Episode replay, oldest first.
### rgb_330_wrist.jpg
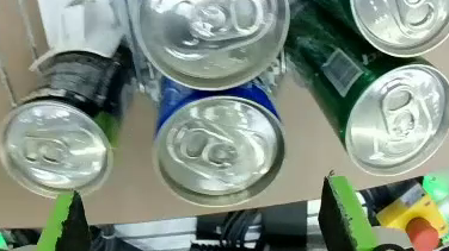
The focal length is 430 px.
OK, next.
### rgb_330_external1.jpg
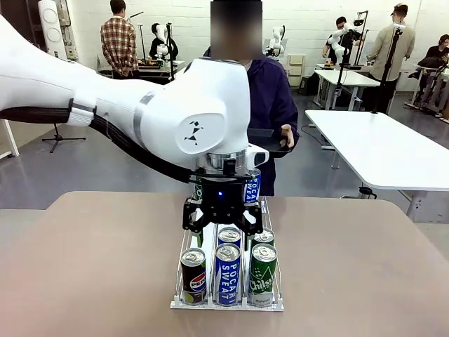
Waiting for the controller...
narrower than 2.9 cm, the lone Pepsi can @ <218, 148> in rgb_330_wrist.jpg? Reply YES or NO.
NO
